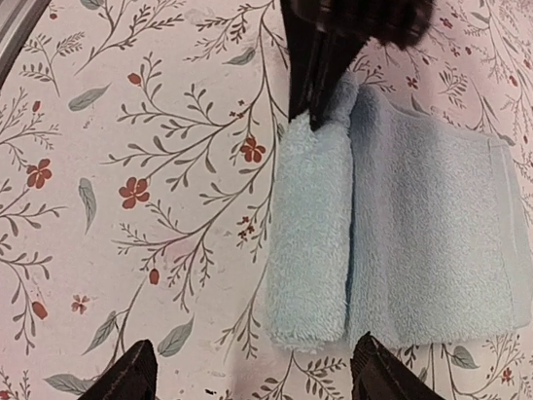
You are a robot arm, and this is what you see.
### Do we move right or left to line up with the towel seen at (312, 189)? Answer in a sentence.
The lateral correction needed for the towel seen at (312, 189) is to the right.

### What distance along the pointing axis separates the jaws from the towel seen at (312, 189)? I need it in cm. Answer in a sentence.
The forward offset of the towel seen at (312, 189) from the gripper's fingertips along the tool axis is 8.2 centimeters.

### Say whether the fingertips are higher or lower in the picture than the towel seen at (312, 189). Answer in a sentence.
The fingertips are lower in the picture.

